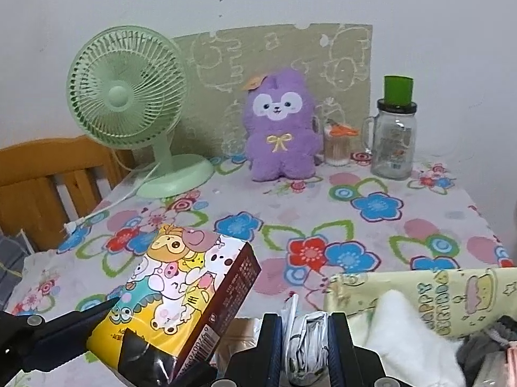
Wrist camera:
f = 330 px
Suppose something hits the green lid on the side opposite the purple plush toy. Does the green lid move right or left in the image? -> left
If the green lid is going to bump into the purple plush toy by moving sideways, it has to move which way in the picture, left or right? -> left
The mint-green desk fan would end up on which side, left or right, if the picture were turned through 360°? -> left
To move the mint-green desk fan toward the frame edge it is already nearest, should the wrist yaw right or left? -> right
